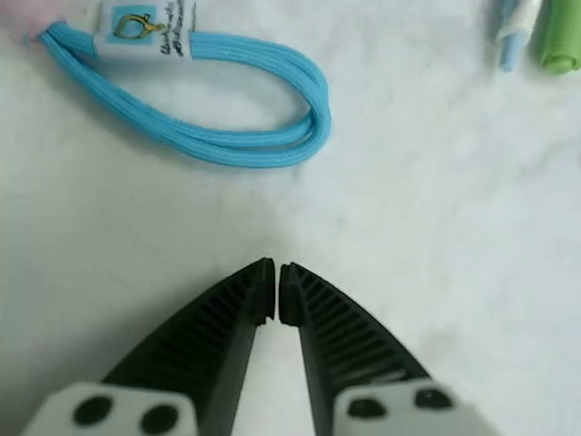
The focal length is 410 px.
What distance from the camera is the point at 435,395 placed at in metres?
0.078

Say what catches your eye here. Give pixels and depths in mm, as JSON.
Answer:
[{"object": "green marker", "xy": [558, 41], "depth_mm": 159}, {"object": "strap", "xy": [228, 146], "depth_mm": 148}]

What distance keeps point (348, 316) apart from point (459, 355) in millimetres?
72

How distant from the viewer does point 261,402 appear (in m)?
0.148

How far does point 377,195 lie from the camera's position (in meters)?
0.157

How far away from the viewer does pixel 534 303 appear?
0.158m

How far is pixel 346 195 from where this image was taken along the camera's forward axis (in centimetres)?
15.6

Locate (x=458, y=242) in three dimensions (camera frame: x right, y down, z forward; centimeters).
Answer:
(6.6, 1.1, 15.8)

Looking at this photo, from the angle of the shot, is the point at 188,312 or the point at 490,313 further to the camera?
the point at 490,313

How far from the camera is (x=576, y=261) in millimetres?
160

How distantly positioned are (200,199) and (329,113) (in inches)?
2.26

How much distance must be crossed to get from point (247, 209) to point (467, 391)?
106 mm

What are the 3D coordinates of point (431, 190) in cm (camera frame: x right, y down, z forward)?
(5.6, -0.8, 15.9)

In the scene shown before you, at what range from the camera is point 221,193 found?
15.2 centimetres

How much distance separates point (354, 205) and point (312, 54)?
61 millimetres

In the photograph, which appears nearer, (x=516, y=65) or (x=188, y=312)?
(x=188, y=312)

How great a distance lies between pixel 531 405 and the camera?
0.506 ft
